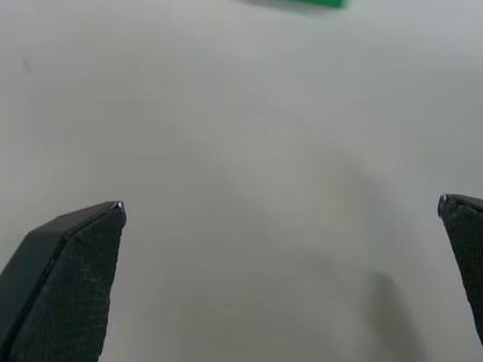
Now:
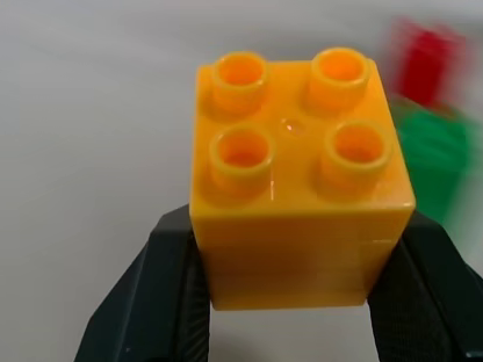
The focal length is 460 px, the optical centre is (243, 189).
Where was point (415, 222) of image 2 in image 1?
on the gripper
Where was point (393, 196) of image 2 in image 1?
moved
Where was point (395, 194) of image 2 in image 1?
moved
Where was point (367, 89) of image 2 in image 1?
out of view
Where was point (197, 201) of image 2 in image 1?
moved
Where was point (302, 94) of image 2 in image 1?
out of view
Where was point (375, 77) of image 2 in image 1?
out of view
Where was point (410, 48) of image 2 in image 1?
out of view
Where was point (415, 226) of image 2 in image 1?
on the gripper
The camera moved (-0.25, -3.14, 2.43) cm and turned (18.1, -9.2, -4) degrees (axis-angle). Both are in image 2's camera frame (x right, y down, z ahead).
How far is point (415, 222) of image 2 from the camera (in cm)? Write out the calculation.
In image 1: it moves with the camera, so can't triangulate
Depth ≈ 7.9 cm
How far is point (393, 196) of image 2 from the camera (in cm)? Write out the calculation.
In image 1: it moved, so can't triangulate
Depth ≈ 6.9 cm
